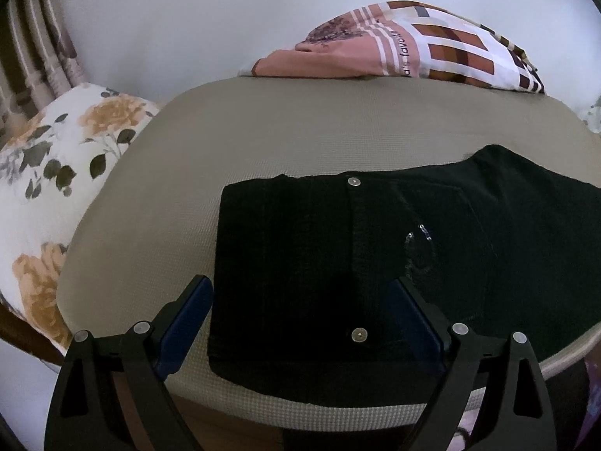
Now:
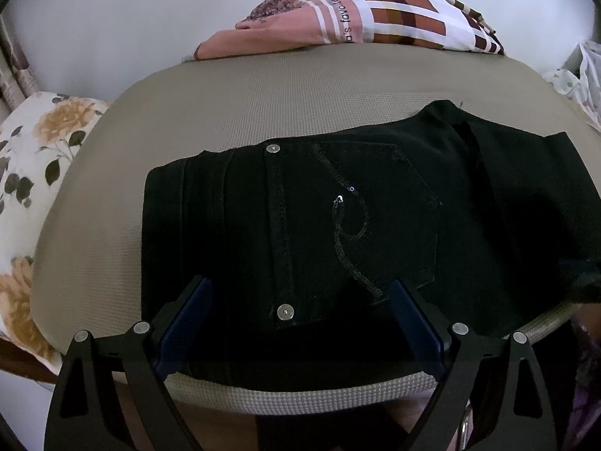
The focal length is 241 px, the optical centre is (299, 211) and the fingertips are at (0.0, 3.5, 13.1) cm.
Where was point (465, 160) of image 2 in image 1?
[516, 207]
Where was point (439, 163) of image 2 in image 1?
[495, 210]
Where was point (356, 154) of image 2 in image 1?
[428, 195]
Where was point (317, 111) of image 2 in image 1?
[381, 145]
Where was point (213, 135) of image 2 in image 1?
[277, 155]
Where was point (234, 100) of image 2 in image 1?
[297, 123]
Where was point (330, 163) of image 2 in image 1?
[406, 201]
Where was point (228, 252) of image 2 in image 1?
[311, 276]
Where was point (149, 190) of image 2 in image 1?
[227, 205]
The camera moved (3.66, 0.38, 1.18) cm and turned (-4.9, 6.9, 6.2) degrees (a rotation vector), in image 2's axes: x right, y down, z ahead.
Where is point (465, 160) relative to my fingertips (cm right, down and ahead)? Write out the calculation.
In image 1: (516, 207)
Lens distortion: too large to triangulate
Estimated depth ≈ 17.5 cm
Right of the camera ≈ 14.9 cm
Down from the camera ≈ -4.6 cm
Offset = (right, down, depth) - fingertips = (14.9, -4.6, 17.5) - (0.0, 3.5, 13.1) = (14.9, -8.1, 4.4) cm
Between the fingers? no
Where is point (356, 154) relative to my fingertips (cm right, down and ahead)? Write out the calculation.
In image 1: (428, 195)
Lens distortion: too large to triangulate
Estimated depth ≈ 17.2 cm
Right of the camera ≈ 4.2 cm
Down from the camera ≈ -4.2 cm
Offset = (right, down, depth) - fingertips = (4.2, -4.2, 17.2) - (0.0, 3.5, 13.1) = (4.2, -7.7, 4.1) cm
Between the fingers? no
